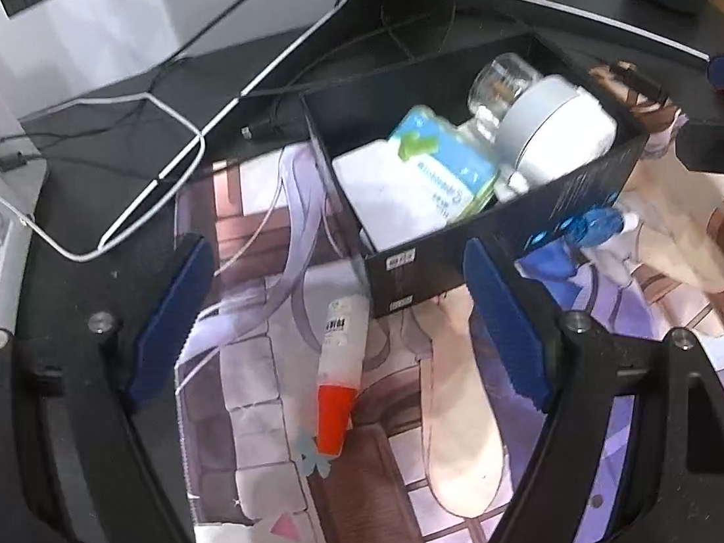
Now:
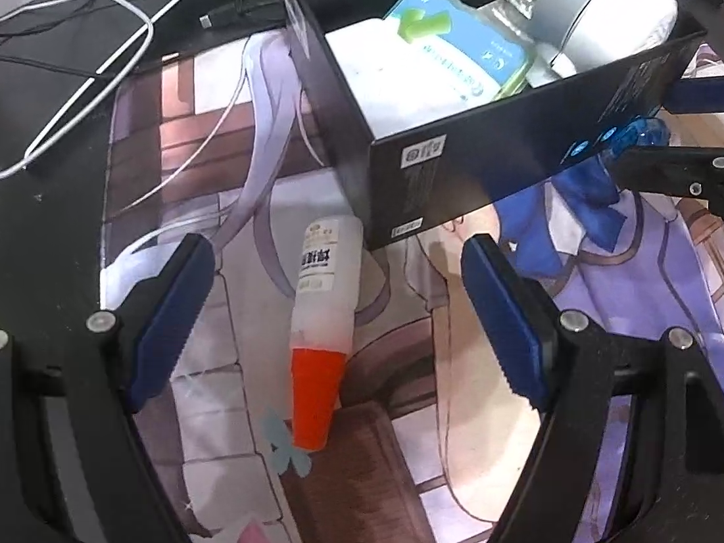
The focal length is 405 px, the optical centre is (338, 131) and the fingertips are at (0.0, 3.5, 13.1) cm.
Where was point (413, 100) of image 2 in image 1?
[402, 215]
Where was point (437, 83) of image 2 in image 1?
[425, 196]
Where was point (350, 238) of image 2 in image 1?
[360, 311]
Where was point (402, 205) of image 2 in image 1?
[393, 290]
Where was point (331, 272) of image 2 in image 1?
[346, 334]
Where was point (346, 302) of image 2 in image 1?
[357, 354]
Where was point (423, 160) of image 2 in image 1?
[402, 263]
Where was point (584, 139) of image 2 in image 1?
[541, 231]
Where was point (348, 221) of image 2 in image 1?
[359, 298]
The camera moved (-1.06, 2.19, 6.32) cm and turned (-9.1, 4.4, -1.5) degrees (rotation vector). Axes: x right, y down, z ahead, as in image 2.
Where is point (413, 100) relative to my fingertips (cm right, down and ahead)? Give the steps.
In image 1: (402, 215)
Lens distortion: small
Without the rotation = (402, 215) rotated by (9.1, -4.4, 1.5) degrees = (368, 150)
Shift in y = 150 − 100 = 50 px
Pixels from centre = 150 − 131 = 19 px
Depth = (focal length × move down − pixels from centre × move ahead) ÷ shift = (405 × 2.19 − 19 × 6.32) ÷ 50 = (886.95 − 120.08) ÷ 50 = 766.87 ÷ 50 = 15.3 cm
Right of the camera = (x − centre x) × depth ÷ focal length = (413 − 338) × 15.3 ÷ 405 = 2.8 cm
Down from the camera = (y − centre y) × depth ÷ focal length = (100 − 131) × 15.3 ÷ 405 = -1.2 cm
From the fingertips = (right, down, depth) − fingertips = (2.8, -1.2, 15.3) − (0.0, 3.5, 13.1) = (2.8, -4.7, 2.2) cm
Between the fingers? no
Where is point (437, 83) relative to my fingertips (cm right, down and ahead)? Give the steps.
In image 1: (425, 196)
Lens distortion: small
Without the rotation = (425, 196) rotated by (9.1, -4.4, 1.5) degrees = (391, 132)
Shift in y = 132 − 83 = 49 px
Pixels from centre = 132 − 131 = 1 px
Depth = (focal length × move down − pixels from centre × move ahead) ÷ shift = (405 × 2.19 − 1 × 6.32) ÷ 49 = (886.95 − 6.32) ÷ 49 = 880.63 ÷ 49 = 18.0 cm
Right of the camera = (x − centre x) × depth ÷ focal length = (437 − 338) × 18.0 ÷ 405 = 4.4 cm
Down from the camera = (y − centre y) × depth ÷ focal length = (83 − 131) × 18.0 ÷ 405 = -2.1 cm
From the fingertips = (right, down, depth) − fingertips = (4.4, -2.1, 18.0) − (0.0, 3.5, 13.1) = (4.4, -5.6, 4.9) cm
Between the fingers? no
